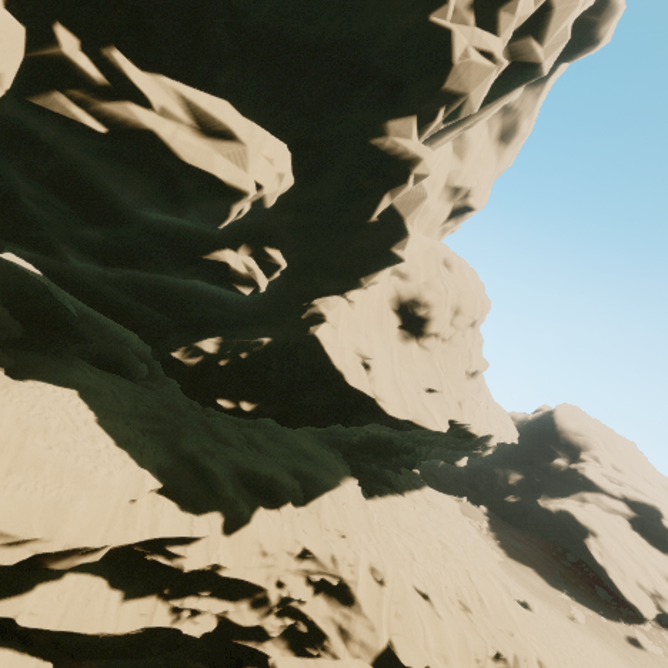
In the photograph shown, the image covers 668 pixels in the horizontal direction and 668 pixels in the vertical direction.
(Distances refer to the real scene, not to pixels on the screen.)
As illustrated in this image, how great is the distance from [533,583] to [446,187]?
144 ft

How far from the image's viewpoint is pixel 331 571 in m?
17.7

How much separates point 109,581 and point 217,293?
10.7m

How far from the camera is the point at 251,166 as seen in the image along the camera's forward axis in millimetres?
11769

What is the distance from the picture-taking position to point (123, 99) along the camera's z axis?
34.8 ft

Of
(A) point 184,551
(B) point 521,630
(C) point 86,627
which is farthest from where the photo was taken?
(B) point 521,630

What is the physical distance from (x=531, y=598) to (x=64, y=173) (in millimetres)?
54771

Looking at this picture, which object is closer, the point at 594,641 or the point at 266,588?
the point at 266,588

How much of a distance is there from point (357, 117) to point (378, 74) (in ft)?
4.82

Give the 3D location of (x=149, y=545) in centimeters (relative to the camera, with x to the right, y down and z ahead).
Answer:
(-553, 620, 1376)

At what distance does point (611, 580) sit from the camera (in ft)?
174

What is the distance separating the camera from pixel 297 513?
61.7 feet

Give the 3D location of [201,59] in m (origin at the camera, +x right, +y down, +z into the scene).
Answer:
(-3.80, -7.88, 12.09)

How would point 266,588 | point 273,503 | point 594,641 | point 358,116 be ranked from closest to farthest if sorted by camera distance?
point 358,116, point 266,588, point 273,503, point 594,641

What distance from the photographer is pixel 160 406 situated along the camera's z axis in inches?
781

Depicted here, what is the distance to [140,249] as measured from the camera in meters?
15.3

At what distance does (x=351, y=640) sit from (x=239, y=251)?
1420 centimetres

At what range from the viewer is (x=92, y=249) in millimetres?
15168

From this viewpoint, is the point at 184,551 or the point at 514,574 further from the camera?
the point at 514,574

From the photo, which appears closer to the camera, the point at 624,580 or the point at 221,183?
the point at 221,183

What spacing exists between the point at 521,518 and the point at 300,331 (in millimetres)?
60779

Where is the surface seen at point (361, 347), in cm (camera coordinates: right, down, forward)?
(102, 45, 1835)

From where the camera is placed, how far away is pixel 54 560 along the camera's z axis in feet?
36.6
